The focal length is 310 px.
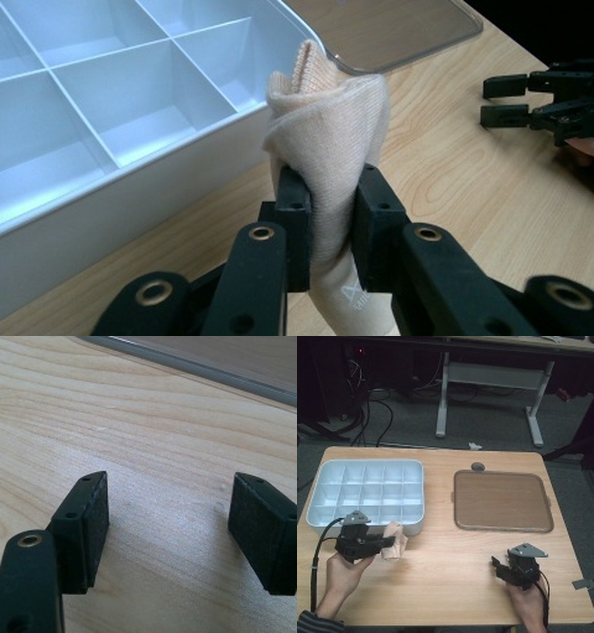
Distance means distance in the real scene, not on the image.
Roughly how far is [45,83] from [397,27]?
1.179ft

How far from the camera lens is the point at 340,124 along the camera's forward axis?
8.3cm

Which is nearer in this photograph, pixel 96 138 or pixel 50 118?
pixel 96 138

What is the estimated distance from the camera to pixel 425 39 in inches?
14.78

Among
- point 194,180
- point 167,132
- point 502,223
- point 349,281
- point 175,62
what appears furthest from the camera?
point 502,223

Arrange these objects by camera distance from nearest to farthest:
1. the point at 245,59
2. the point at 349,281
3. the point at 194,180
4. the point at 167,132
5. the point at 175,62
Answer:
the point at 349,281, the point at 194,180, the point at 175,62, the point at 167,132, the point at 245,59

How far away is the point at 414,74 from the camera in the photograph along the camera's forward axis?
0.332 metres

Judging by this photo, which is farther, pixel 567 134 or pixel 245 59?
pixel 567 134

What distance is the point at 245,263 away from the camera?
6.0 centimetres

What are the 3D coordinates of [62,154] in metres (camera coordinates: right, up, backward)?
(-0.134, 0.008, -0.173)

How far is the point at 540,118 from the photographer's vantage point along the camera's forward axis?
27.4cm

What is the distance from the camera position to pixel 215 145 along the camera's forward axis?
135 millimetres

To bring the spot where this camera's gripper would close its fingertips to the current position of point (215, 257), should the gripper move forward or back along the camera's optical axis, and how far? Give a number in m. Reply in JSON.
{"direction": "forward", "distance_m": 0.059}

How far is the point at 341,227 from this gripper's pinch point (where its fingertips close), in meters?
0.024

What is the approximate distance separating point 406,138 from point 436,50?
0.545 feet

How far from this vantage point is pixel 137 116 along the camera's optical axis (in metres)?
0.198

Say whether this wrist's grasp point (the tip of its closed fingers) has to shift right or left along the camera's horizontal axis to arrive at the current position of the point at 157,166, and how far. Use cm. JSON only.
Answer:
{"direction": "left", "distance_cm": 6.2}

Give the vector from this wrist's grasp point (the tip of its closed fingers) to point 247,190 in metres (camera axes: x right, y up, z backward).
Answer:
(-0.042, -0.007, -0.086)

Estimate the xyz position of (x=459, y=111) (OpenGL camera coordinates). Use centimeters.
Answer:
(17.0, 6.0, -31.9)

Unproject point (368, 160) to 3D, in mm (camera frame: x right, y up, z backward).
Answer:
(25, 3, -106)

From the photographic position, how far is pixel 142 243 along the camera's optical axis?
16.5cm

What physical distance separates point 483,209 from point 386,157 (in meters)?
0.094

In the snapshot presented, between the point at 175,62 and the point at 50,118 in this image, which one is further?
the point at 175,62

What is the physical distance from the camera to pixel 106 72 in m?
0.158

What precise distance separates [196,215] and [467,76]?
1.149ft

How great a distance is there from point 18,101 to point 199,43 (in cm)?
9.5
